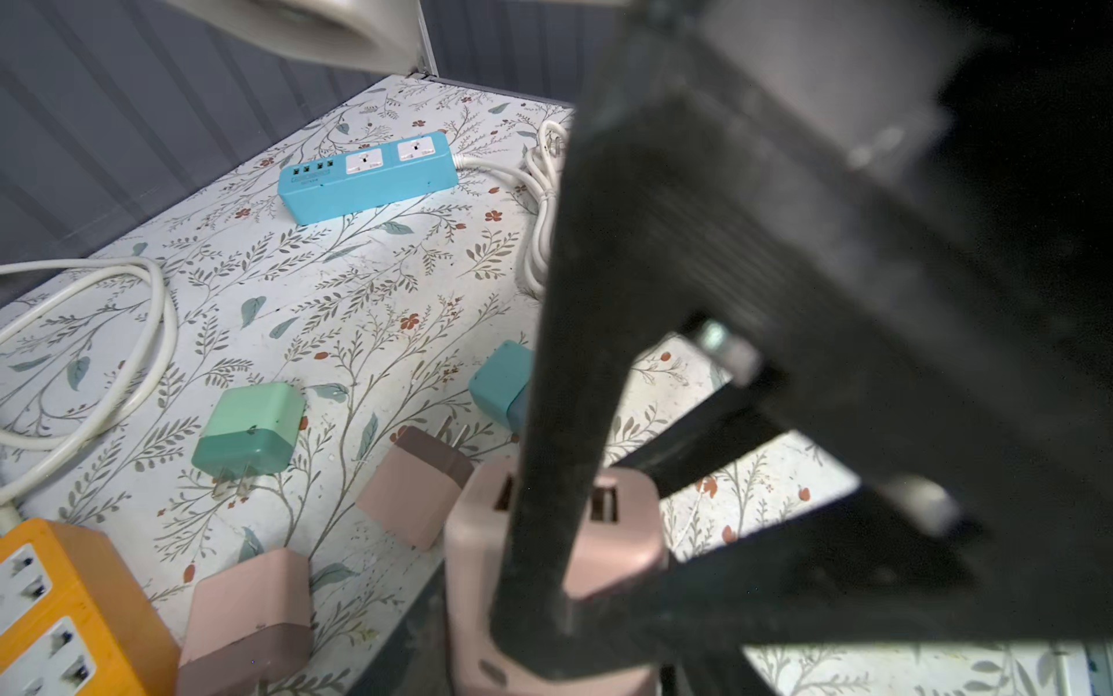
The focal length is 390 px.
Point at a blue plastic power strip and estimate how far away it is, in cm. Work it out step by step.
Position in the image: (400, 170)
Edge pixels: (282, 199), (451, 157)
Span in pixels = sqrt((451 - 282)^2 + (199 - 157)^2) = 174 px
Physical span ≈ 15.6 cm
Distance from the camera = focal length * physical span / span in pixels = 390 * 15.6 / 174 = 35.0 cm
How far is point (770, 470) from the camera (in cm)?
21.5
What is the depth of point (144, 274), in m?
0.333
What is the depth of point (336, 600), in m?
0.192
